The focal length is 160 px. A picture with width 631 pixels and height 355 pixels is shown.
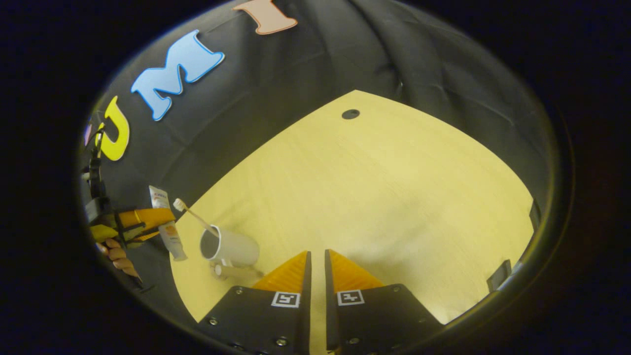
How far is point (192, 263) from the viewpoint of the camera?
350 millimetres

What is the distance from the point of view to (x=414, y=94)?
443 mm

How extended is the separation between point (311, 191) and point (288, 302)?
0.27 metres

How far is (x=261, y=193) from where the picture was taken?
0.39 m

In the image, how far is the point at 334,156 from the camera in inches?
13.88

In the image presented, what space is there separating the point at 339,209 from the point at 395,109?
360 millimetres

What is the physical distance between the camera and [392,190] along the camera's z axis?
0.828 feet

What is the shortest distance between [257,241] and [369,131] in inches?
15.00

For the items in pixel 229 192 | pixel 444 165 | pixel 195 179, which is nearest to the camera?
pixel 444 165

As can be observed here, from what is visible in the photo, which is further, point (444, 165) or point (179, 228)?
point (179, 228)

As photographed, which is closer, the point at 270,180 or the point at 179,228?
the point at 270,180

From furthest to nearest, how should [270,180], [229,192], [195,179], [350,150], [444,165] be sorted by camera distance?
[195,179]
[229,192]
[270,180]
[350,150]
[444,165]

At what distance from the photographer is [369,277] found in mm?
94

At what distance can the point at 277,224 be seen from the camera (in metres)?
0.32

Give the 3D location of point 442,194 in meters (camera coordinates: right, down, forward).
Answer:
(0.219, 0.002, 0.205)

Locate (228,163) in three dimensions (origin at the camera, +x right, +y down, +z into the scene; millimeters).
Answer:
(-319, -130, 564)

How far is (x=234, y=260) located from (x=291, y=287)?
20.9 centimetres

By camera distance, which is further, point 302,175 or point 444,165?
point 302,175

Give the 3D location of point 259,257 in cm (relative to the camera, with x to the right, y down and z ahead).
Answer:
(-10.2, 14.6, 28.8)

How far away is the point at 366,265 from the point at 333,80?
66.3 centimetres

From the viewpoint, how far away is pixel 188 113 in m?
0.36

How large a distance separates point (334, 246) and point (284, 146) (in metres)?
0.35

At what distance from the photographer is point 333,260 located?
125 millimetres
